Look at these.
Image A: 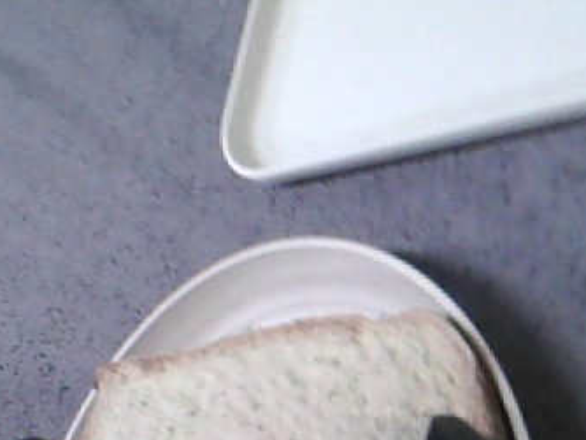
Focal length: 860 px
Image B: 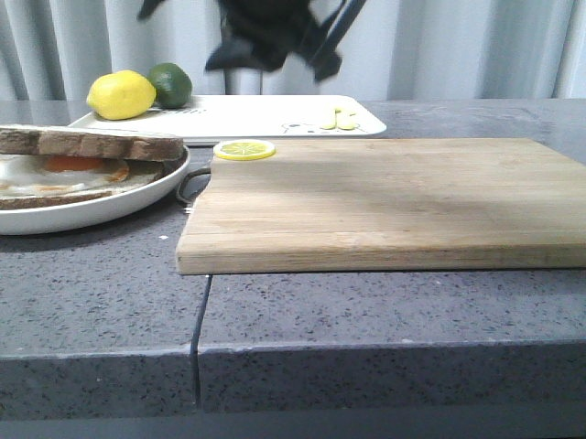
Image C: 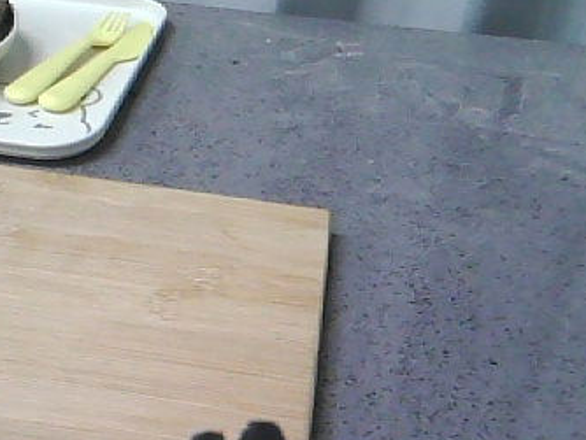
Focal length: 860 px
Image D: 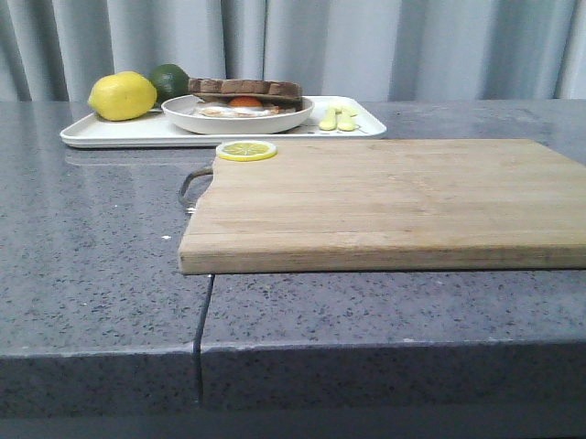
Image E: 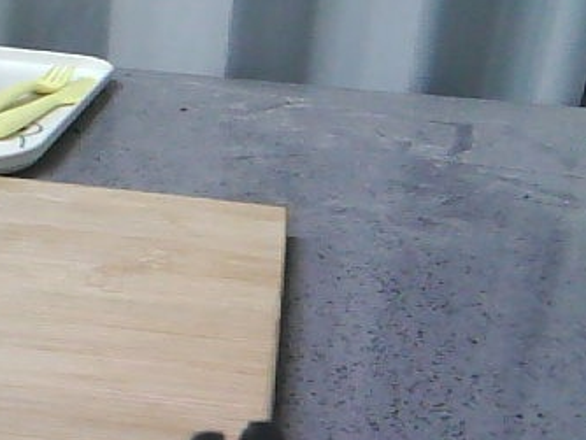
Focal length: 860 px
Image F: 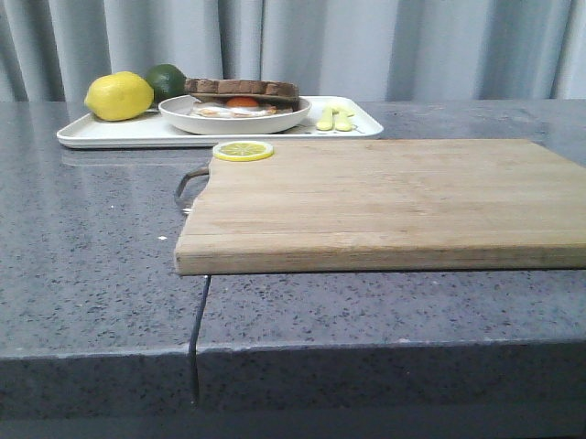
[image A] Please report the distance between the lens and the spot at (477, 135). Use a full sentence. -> The range from the camera to the spot at (477, 135) is 10.5 inches.
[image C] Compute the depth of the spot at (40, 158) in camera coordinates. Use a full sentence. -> The depth of the spot at (40, 158) is 19.0 inches.
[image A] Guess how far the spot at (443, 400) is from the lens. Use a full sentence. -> In camera coordinates, the spot at (443, 400) has a depth of 7.7 inches.
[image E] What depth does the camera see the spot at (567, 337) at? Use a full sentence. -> The depth of the spot at (567, 337) is 14.0 inches.
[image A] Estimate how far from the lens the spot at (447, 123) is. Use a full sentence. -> As far as I can tell, the spot at (447, 123) is 10.6 inches from the camera.
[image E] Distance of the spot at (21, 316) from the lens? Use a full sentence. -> The camera sees the spot at (21, 316) at a depth of 11.4 inches.
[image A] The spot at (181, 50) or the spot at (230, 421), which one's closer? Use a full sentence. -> Comparing the spot at (230, 421) and the spot at (181, 50), the smaller distance from the camera belongs to the spot at (230, 421).
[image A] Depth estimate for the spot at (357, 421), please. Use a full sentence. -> The estimated depth of the spot at (357, 421) from the camera is 7.9 inches.
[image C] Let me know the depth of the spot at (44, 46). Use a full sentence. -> The distance from the camera to the spot at (44, 46) is 24.3 inches.
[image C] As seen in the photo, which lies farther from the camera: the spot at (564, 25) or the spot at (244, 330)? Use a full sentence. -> Of the spot at (564, 25) and the spot at (244, 330), the one farther from the camera is the spot at (564, 25).
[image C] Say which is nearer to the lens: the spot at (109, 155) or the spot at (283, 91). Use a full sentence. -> Between the spot at (109, 155) and the spot at (283, 91), the lens is nearest to the spot at (109, 155).
